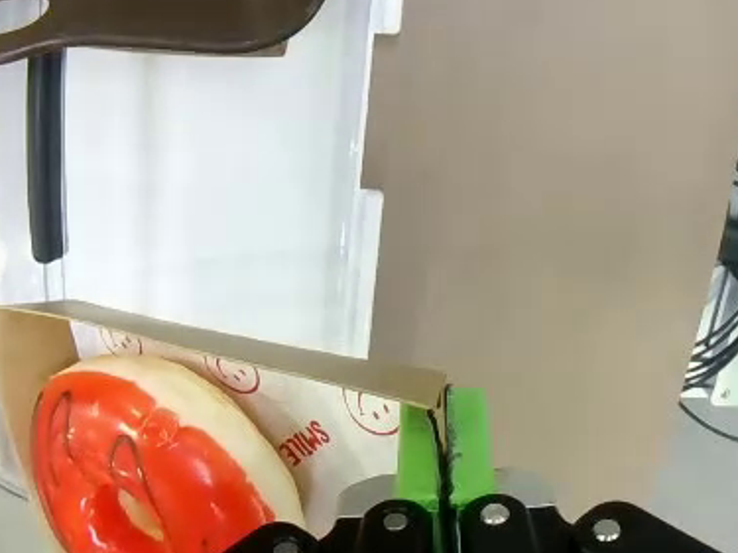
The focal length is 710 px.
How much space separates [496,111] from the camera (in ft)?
1.467

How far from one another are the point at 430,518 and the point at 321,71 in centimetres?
37.2

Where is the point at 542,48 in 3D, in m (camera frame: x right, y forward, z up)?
(0.111, 0.431, 0.145)

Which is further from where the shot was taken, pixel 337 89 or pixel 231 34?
pixel 337 89

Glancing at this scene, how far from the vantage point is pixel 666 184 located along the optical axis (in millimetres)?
460

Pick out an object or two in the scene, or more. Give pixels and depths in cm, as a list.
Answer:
- red-glazed donut (150, 481): 15.7 cm

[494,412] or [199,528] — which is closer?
[199,528]

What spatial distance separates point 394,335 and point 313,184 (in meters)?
0.124

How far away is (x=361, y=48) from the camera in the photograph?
0.421 metres

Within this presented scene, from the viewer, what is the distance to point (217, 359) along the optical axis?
0.540ft

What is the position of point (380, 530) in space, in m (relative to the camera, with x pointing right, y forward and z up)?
(0.002, 0.105, -0.039)

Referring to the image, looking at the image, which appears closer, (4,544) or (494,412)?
(494,412)

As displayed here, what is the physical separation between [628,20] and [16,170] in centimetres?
43.3

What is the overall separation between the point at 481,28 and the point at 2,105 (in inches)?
13.01

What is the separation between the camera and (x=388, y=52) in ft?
1.430

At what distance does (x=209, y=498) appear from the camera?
5.93 inches

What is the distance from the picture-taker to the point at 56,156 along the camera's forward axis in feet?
0.882

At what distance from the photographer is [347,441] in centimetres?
15.6
